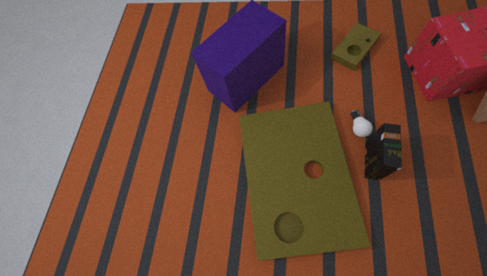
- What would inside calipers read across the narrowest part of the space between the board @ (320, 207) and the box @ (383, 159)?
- 1.9cm.
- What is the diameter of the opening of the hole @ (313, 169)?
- 2.5cm.
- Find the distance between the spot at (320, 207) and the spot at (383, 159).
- 9.1cm.
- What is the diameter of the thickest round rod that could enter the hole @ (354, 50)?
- 2.1cm.
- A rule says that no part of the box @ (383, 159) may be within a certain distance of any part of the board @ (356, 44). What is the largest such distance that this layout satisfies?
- 11.7cm.
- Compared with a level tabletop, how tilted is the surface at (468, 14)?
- 0 deg.
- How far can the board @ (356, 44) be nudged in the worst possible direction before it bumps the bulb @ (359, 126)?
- 7.4cm.
